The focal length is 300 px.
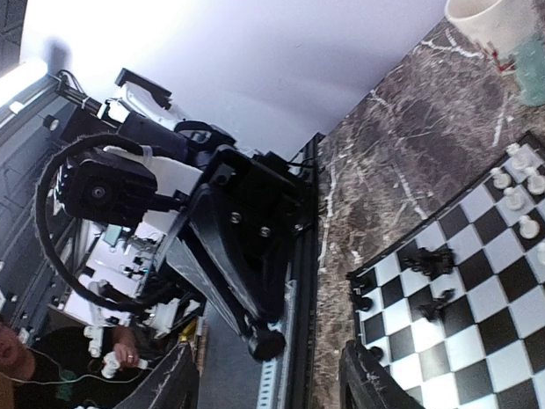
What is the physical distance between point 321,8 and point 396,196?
1.407 feet

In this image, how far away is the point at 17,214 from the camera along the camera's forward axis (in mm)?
2849

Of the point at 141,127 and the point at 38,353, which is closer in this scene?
the point at 141,127

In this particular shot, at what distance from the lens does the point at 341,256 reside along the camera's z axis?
445mm

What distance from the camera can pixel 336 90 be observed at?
67.4 centimetres

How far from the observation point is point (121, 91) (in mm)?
391

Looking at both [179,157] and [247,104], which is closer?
[179,157]

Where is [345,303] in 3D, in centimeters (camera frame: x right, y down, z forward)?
(9.8, 13.4, 38.4)

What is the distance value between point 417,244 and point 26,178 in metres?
4.20

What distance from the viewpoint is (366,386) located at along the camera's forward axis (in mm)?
69

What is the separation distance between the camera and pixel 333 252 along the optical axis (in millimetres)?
465

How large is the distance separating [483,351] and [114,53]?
89.5 cm

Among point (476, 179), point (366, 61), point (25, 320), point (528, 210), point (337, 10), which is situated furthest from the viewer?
point (25, 320)

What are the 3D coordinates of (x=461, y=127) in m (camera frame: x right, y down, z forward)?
(0.250, -0.100, 0.335)

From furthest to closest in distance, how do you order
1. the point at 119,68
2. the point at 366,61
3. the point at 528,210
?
1. the point at 119,68
2. the point at 366,61
3. the point at 528,210

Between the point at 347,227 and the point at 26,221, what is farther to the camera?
the point at 26,221

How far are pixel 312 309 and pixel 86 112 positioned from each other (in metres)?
0.83

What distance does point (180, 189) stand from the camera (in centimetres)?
19.1

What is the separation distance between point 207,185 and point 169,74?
644mm

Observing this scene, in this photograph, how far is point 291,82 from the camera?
675mm

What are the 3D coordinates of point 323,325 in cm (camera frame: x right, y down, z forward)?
(7.2, 17.1, 39.8)

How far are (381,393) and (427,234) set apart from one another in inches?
10.94

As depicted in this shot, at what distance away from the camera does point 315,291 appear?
45.8cm
